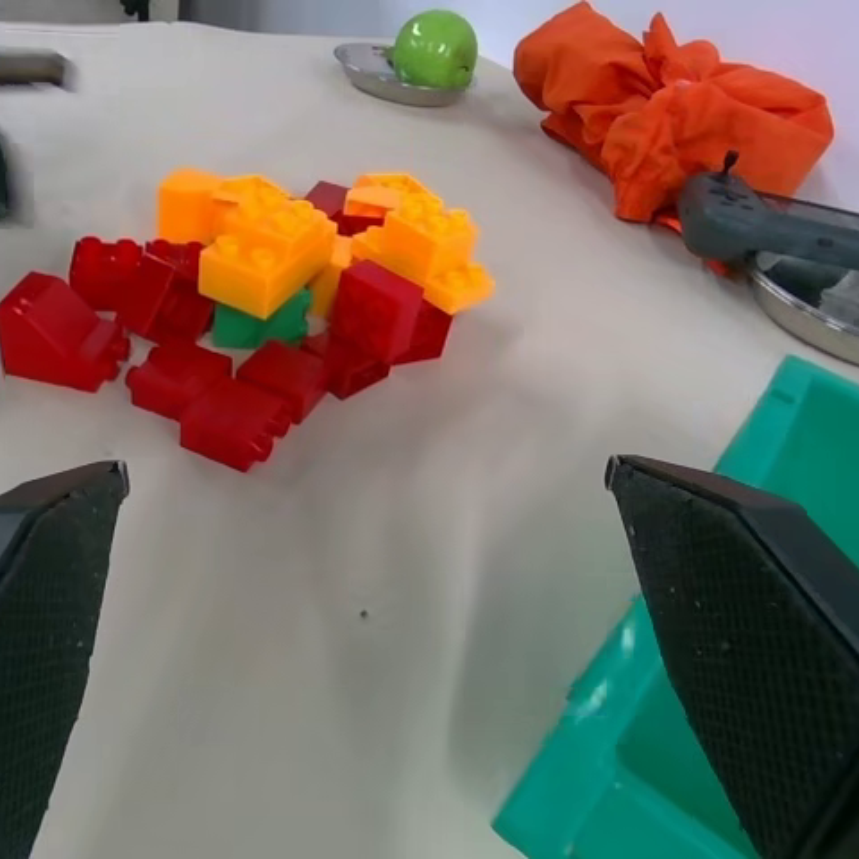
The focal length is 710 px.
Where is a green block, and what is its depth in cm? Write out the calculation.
Pixel: (262, 323)
Edges: (212, 331), (304, 315)
Size in pixels = √((304 - 212)² + (331 - 315)²) = 93 px
True size ≈ 3.8 cm
Distance = focal length × true size / size in pixels = 710 × 3.8 / 93 = 29.0 cm
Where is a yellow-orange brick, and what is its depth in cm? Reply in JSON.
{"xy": [263, 256], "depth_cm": 26.3}
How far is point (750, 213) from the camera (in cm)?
43.0
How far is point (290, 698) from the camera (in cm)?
19.0
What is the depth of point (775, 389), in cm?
21.4
